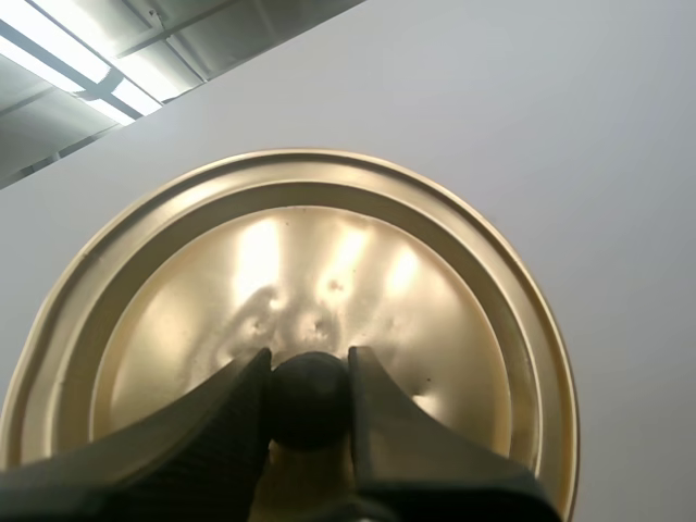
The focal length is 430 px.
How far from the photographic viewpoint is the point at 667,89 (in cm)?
35.7

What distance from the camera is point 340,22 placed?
1.199ft

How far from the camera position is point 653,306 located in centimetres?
32.5

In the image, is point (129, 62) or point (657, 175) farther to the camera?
point (129, 62)

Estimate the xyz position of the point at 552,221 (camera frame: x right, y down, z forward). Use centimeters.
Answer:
(15.7, -3.1, 33.6)

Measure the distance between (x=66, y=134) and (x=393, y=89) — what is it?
310.9 cm

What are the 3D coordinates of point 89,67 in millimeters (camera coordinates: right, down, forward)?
(-1387, -1003, 2183)

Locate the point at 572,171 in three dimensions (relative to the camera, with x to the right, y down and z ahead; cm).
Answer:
(17.7, -7.2, 34.2)

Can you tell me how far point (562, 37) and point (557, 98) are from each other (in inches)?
2.28

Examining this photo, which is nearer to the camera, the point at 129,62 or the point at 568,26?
the point at 568,26

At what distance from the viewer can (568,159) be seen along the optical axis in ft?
1.128

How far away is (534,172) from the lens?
1.120 ft

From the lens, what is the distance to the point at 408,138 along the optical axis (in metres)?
0.344

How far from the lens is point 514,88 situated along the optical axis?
1.153 ft

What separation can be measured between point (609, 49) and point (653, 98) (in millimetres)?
56

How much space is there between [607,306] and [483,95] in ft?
0.643

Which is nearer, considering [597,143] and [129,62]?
[597,143]

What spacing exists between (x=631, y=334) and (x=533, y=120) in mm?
186

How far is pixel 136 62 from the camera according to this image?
2526 mm

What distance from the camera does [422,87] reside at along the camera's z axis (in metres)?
0.352

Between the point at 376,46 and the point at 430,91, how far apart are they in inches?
2.43
